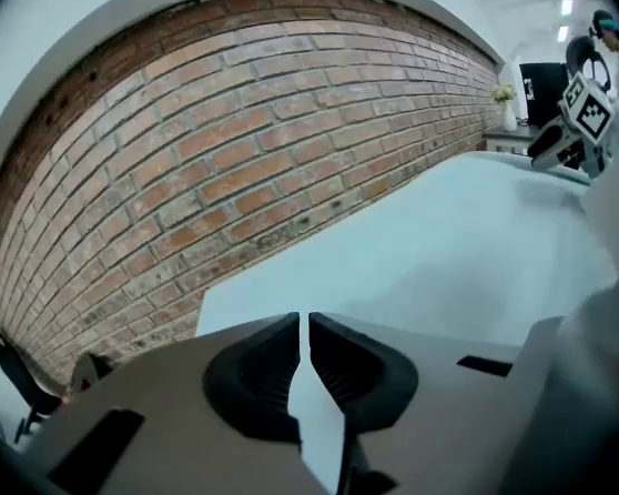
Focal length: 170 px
The spot at pixel (393, 235) vs the spot at pixel (307, 113): is the first one farther from the camera? Reply YES or NO.
NO
Tell me how far into the scene the spot at pixel (383, 178) sits, measured from the camera.
49.9 cm
Is the spot at pixel (363, 162) more than 60 cm from where the picture was taken? Reply YES or NO.
NO
Give me the range from the camera to the spot at pixel (168, 148).
26.1 cm
What's the distance between the spot at pixel (168, 148) and the spot at pixel (297, 383)?
47.0 cm
